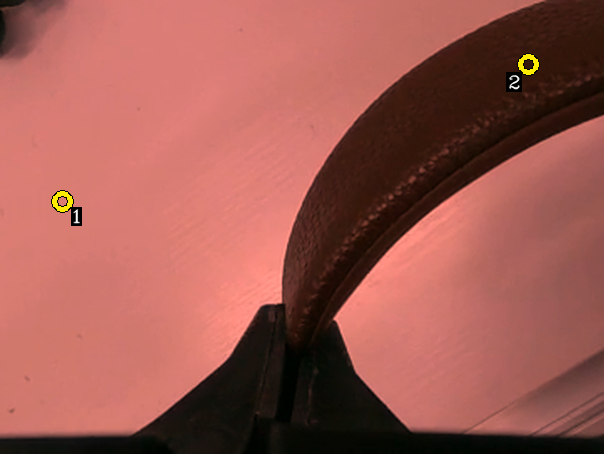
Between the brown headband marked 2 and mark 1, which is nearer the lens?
The brown headband marked 2
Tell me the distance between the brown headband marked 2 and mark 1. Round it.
About 37 cm
